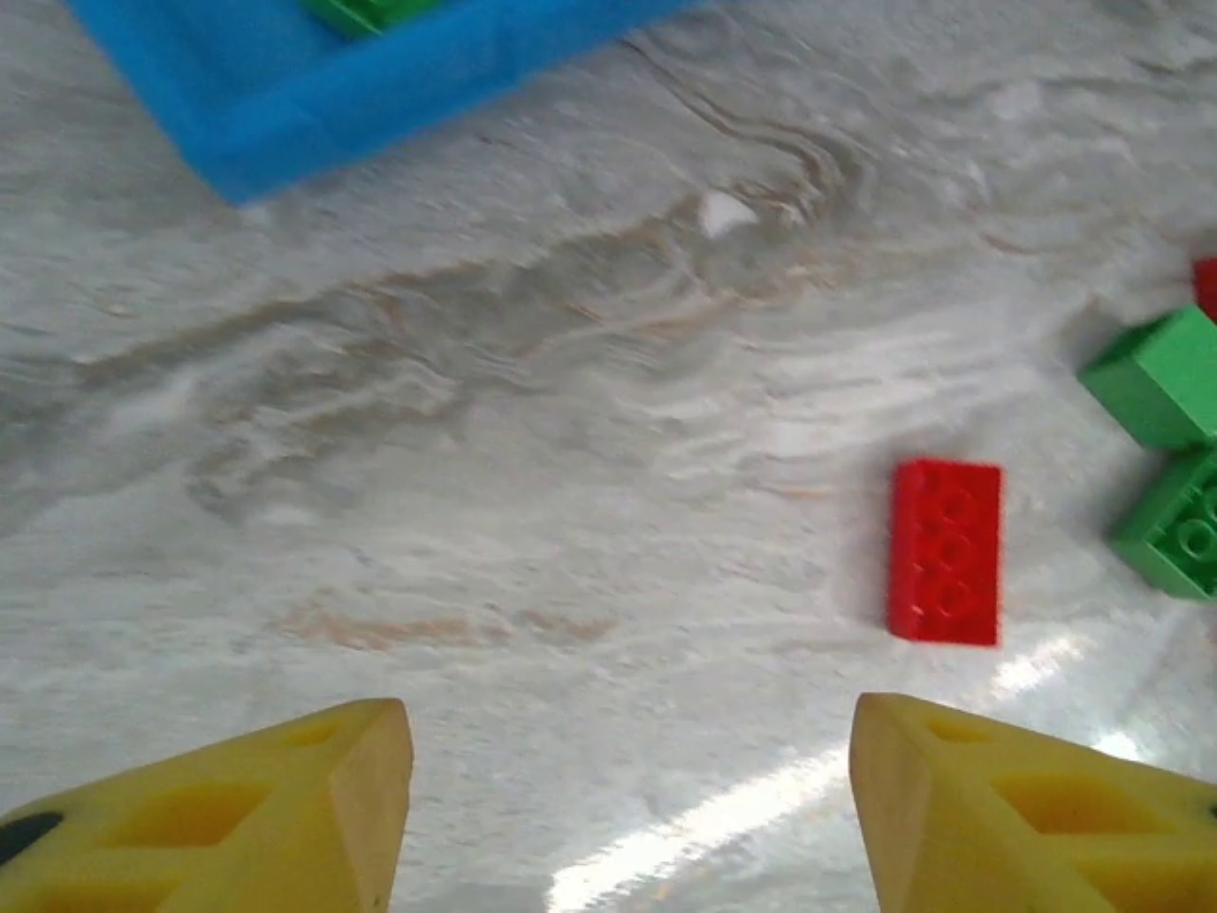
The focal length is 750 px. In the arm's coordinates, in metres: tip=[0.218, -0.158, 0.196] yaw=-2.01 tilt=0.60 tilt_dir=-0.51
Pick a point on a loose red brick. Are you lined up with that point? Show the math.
Loose red brick: at (946, 552)
Going straight down, the gripper lands at: (605, 631)
Gap right in the picture ≈ 0.120 m
Gap up in the picture ≈ 0.027 m
Picture right, in the arm's axes = (cos(yaw), sin(yaw)) = (cos(-2.01), sin(-2.01)) = (-0.425, -0.905)
Picture up, in the arm's axes = (-sin(yaw), cos(yaw)) = (0.905, -0.425)
Move = gap right × picture right + gap up × picture up = 0.120 × (-0.425, -0.905) + 0.027 × (0.905, -0.425) = (-0.027, -0.120) m
Goal = tip + move = (0.218, -0.158) + (-0.027, -0.120) = (0.191, -0.278) m
Distance to move = √((-0.027)² + (-0.120)²) = 0.123 m
Lined up (within 0.02 m)? 0.123 ≥ 0.02, so no
